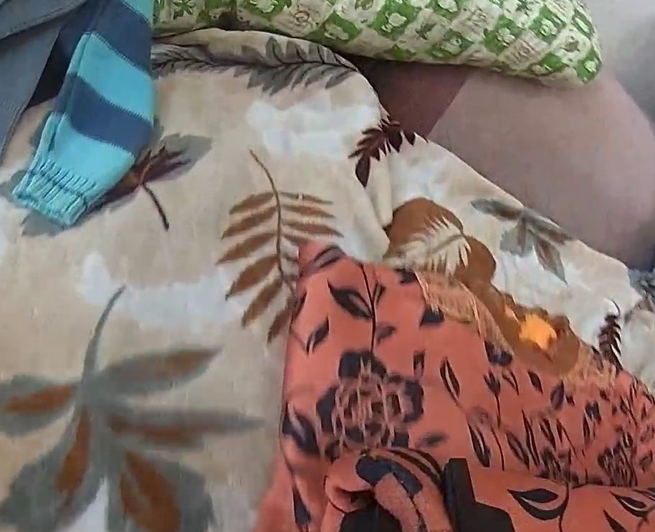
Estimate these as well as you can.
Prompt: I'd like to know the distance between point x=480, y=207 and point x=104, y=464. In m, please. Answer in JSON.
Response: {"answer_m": 0.454}

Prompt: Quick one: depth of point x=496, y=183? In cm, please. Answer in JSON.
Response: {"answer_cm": 58.2}

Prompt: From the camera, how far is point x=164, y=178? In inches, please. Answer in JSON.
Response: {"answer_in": 12.1}

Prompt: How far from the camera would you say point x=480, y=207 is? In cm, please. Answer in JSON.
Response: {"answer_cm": 49.2}

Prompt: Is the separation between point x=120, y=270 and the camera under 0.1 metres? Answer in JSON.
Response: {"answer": false}

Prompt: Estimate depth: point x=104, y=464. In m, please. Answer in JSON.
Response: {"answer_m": 0.186}

